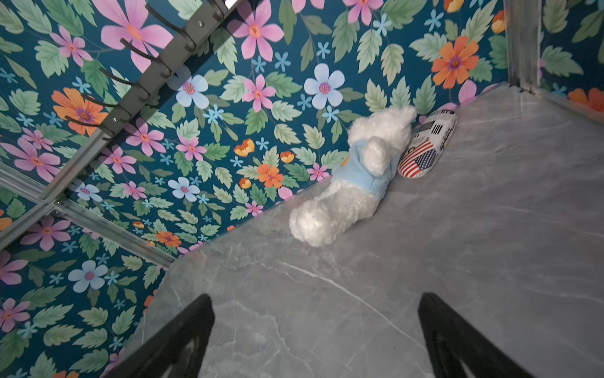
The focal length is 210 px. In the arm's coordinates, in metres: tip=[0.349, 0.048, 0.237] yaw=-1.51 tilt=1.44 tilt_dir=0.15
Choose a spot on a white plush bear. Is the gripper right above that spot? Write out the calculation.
White plush bear: at (332, 209)
Spot straight below the gripper: below the picture
Error right in the picture ≈ -0.040 m
Error up in the picture ≈ 0.188 m
Picture right, in the arm's axes = (cos(yaw), sin(yaw)) = (cos(-1.51), sin(-1.51)) = (0.061, -0.998)
Picture up, in the arm's axes = (-sin(yaw), cos(yaw)) = (0.998, 0.061)
Move = error right * picture right + error up * picture up = -0.040 * (0.061, -0.998) + 0.188 * (0.998, 0.061) = (0.185, 0.051) m
Target = tip + move = (0.349, 0.048) + (0.185, 0.051) = (0.534, 0.099) m
Distance to move = sqrt(0.185^2 + 0.051^2) = 0.192 m
Lined up (within 0.02 m)? 0.192 >= 0.02, so no
